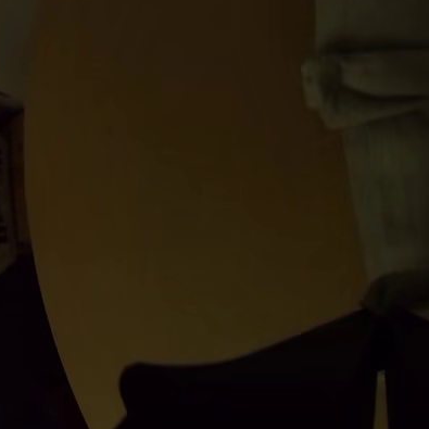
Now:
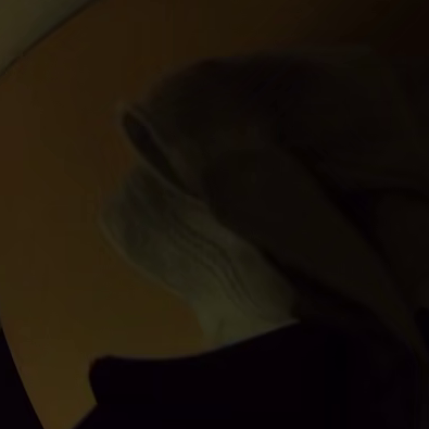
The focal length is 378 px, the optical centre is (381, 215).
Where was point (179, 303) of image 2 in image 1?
[366, 143]
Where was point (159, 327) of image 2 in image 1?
[322, 179]
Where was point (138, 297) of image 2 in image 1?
[294, 137]
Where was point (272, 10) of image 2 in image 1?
out of view
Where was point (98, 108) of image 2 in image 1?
out of view
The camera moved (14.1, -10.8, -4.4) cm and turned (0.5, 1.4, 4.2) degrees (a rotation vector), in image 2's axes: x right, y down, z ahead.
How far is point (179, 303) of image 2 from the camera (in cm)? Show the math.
In image 1: (366, 143)
Lens distortion: too large to triangulate
Depth: about 25.9 cm
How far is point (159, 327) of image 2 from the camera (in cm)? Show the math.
In image 1: (322, 179)
Lens distortion: too large to triangulate
Depth: about 25.9 cm
